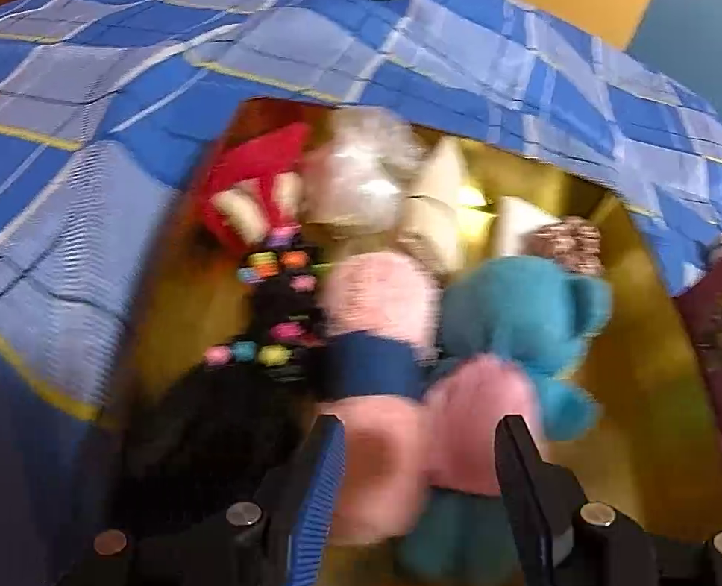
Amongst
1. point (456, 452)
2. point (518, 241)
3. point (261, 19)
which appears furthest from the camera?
point (261, 19)

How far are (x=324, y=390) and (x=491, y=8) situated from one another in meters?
0.636

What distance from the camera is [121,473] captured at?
13.3 cm

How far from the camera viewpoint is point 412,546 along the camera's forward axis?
0.527 ft

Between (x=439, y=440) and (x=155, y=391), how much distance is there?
4.61 inches

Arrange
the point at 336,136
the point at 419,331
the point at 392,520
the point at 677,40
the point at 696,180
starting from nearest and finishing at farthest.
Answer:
the point at 392,520
the point at 419,331
the point at 336,136
the point at 696,180
the point at 677,40

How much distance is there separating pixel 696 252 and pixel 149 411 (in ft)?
1.742

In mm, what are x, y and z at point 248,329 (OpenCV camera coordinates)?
(-49, 15, 194)

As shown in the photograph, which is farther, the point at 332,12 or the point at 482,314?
the point at 332,12

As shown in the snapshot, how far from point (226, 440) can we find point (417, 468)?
72 millimetres

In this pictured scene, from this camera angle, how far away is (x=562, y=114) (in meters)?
0.534

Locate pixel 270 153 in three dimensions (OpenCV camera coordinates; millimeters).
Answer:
(-52, -78, 247)

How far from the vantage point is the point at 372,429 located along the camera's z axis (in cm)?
16.4

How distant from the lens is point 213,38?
395 millimetres

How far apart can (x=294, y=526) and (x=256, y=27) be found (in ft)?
1.601

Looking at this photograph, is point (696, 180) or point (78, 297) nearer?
point (78, 297)

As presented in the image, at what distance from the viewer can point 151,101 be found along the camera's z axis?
30.6 centimetres

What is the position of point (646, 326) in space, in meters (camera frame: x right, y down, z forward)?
(0.186, 0.021, 0.258)

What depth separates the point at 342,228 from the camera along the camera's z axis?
243mm

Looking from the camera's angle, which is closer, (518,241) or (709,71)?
(518,241)

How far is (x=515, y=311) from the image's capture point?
7.26 inches

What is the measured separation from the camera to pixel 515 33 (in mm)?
561

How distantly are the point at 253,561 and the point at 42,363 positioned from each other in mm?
175
